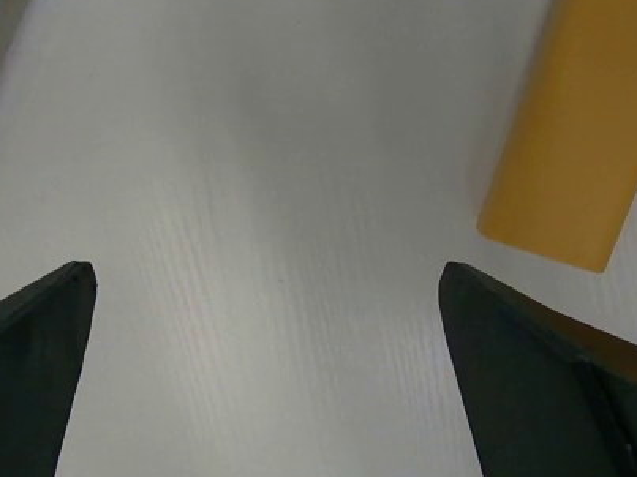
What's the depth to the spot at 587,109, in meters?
0.244m
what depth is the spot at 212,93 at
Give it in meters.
0.282m
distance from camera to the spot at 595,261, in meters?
0.258m
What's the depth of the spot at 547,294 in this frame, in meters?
0.285m
